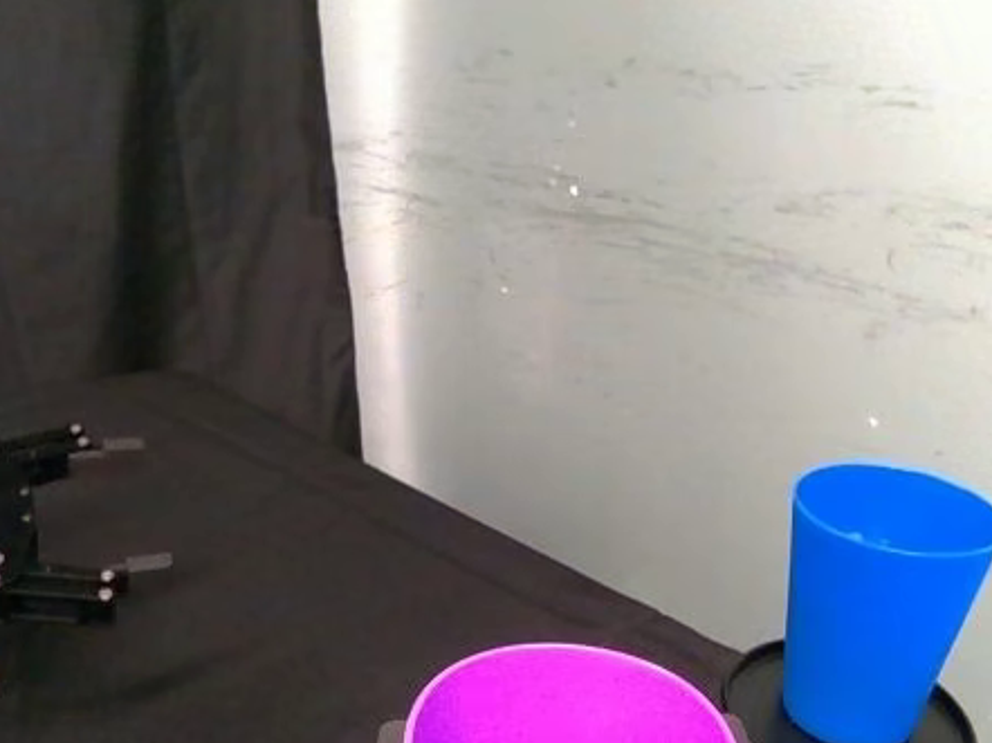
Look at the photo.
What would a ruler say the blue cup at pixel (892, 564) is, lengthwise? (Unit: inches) approx. 3.8 in
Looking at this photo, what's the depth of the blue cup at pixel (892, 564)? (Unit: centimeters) approx. 25.3 cm
